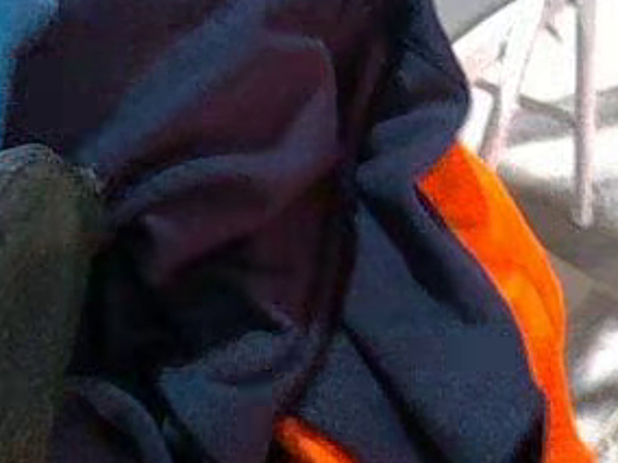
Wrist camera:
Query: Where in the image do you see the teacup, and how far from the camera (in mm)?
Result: I can't tell, because I don't see any teacup.
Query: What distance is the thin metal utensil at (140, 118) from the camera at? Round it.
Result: I can't answer that: there isn't a thin metal utensil in the photo.
Query: Tell me how far into the scene the spot at (305, 390) sits, measured from the camera. A rough figure will do.
Result: about 219 millimeters
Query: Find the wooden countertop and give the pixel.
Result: I can't spot any wooden countertop.
